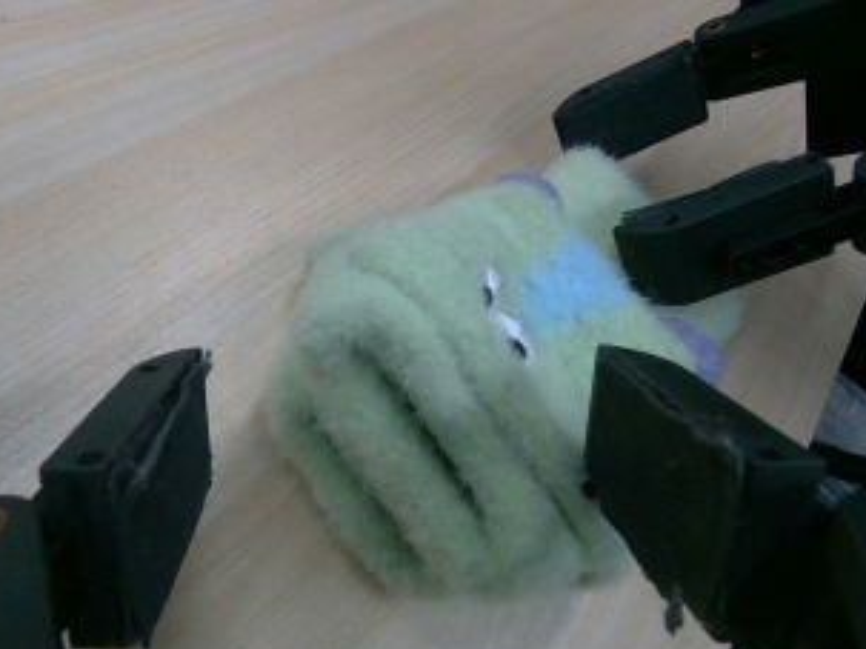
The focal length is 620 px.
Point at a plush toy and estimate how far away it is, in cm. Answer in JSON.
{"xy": [464, 298], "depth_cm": 11.1}
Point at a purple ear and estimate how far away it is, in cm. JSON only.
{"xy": [690, 338], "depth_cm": 13.9}
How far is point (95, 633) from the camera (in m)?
0.068
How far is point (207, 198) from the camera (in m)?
0.152
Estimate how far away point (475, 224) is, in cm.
12.0
